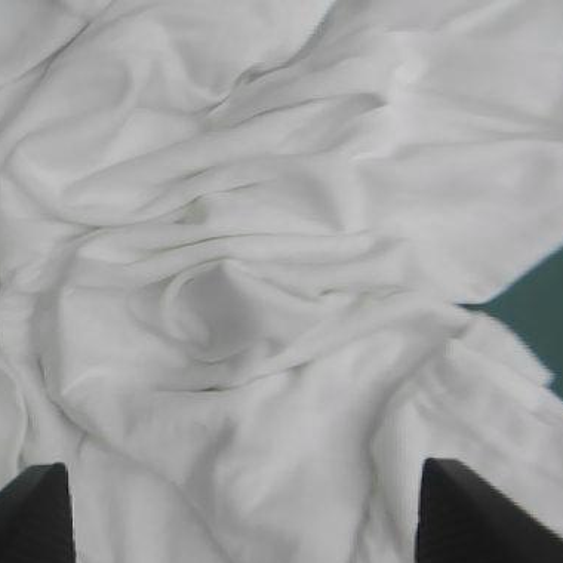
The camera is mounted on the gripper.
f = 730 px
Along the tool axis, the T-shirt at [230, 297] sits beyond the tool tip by 6.4 in.
